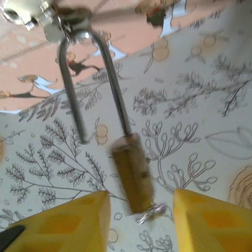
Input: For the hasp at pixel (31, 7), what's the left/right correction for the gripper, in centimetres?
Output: left by 4.3
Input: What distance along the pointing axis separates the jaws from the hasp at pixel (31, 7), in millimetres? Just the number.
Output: 26
